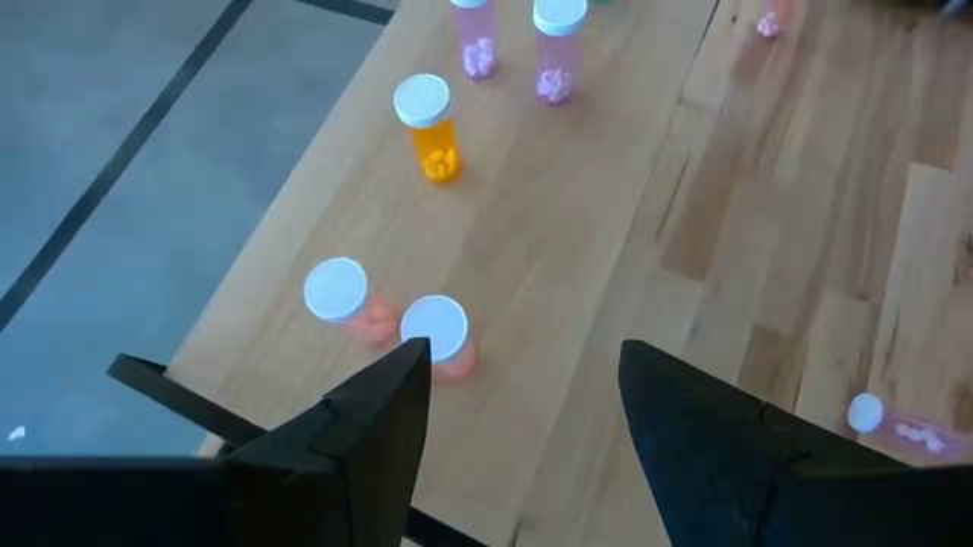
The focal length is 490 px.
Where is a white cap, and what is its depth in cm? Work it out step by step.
Location: (434, 319)
Opposite edges: (411, 307), (462, 345)
Apparent size = sqrt((462 - 411)^2 + (345 - 307)^2) = 64 px
Actual size: about 2.5 cm
Depth = focal length * actual size / apparent size = 490 * 2.5 / 64 = 19.1 cm
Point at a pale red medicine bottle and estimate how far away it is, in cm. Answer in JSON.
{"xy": [339, 301], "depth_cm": 19.7}
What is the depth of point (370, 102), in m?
0.30
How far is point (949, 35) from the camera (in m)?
0.46
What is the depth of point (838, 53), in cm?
46.4
